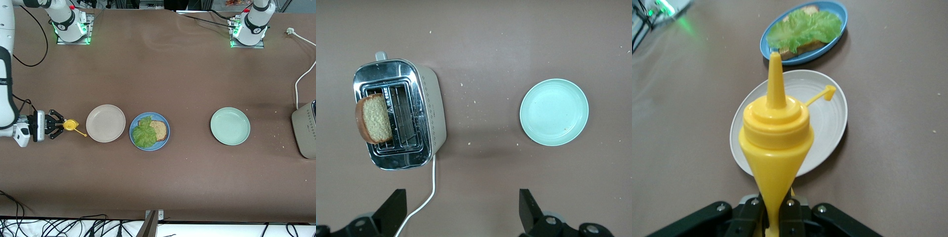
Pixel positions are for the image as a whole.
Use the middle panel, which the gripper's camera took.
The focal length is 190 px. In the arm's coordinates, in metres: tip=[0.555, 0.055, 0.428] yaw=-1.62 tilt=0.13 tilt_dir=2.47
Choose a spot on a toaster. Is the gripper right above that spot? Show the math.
Toaster: pixel (432, 113)
Spot straight below the gripper: (482, 113)
Offset right in the image ≈ -0.114 m
Offset up in the image ≈ 0.024 m
Image right, in the arm's axes = (cos(yaw), sin(yaw)) = (cos(-1.62), sin(-1.62)) = (-0.049, -0.999)
Image up, in the arm's axes = (-sin(yaw), cos(yaw)) = (0.999, -0.049)
Move = offset right × image right + offset up × image up = -0.114 × (-0.049, -0.999) + 0.024 × (0.999, -0.049) = (0.030, 0.113) m
Target = tip + move = (0.555, 0.055) + (0.030, 0.113) = (0.585, 0.168) m
Distance to move = √(0.030² + 0.113²) = 0.117 m
Lined up (within 0.02 m)? 0.117 ≥ 0.02, so no
